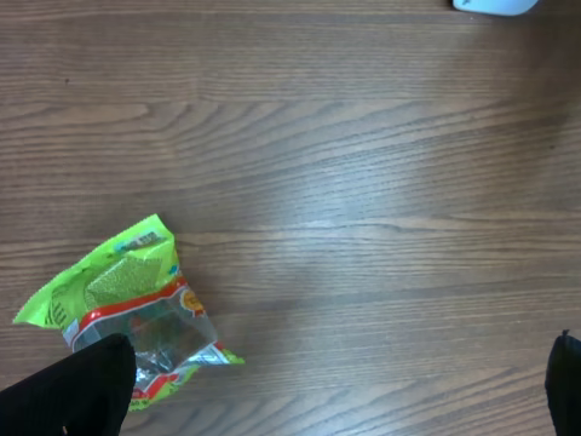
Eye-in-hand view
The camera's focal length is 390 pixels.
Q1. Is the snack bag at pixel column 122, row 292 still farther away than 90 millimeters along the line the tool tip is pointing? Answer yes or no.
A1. yes

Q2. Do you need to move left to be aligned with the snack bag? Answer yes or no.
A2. yes

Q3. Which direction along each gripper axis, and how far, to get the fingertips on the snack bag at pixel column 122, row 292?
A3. 168 millimeters left, then 115 millimeters down, then 180 millimeters forward

